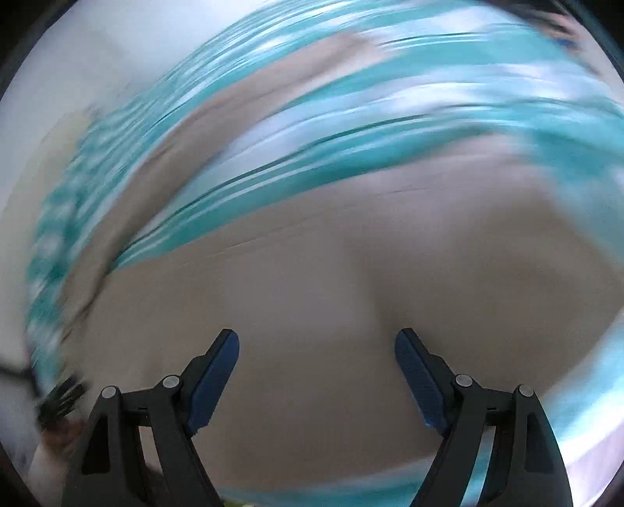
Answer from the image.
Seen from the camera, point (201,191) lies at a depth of 23.8 cm.
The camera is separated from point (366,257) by 13.8 cm.
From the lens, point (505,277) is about 10.0 cm away.
